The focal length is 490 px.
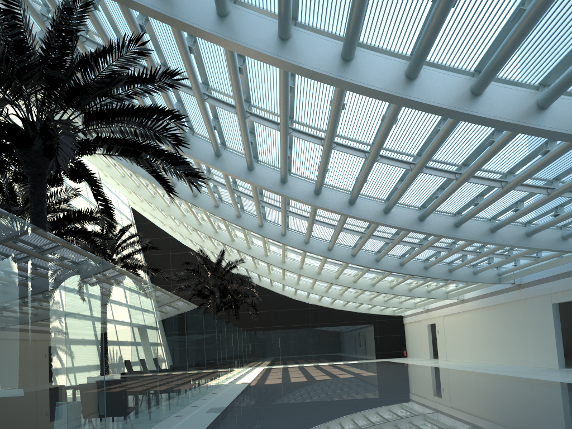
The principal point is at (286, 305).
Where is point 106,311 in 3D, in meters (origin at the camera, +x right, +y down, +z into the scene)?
(-2.50, 0.10, 6.80)

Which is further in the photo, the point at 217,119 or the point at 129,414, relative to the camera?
the point at 217,119

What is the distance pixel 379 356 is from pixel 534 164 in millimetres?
29410

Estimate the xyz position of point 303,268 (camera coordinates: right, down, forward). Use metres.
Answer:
(0.88, -1.87, 25.13)

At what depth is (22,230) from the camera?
15.3ft

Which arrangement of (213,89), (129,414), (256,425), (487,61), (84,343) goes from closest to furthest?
(84,343), (487,61), (129,414), (256,425), (213,89)

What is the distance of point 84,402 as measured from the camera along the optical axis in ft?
19.2

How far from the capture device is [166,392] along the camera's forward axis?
994cm

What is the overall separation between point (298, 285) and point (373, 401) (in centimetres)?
2050

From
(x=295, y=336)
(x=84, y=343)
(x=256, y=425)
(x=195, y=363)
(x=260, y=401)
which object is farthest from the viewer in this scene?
(x=295, y=336)

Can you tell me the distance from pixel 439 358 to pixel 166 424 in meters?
23.6

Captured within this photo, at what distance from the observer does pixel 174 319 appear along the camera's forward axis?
11.1 m

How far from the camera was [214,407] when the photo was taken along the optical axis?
11565 mm

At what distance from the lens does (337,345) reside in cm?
3615

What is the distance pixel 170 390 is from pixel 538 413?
22.8ft

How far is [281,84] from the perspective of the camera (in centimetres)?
819

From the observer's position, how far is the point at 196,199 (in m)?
19.2

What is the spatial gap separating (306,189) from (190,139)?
3.42 meters

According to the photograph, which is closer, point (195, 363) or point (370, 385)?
point (195, 363)

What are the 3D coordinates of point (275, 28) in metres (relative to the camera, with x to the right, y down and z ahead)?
(-0.16, -3.98, 7.01)

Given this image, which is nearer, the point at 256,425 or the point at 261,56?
the point at 261,56

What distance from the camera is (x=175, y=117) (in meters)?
8.05

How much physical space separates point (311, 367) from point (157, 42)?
24120 mm
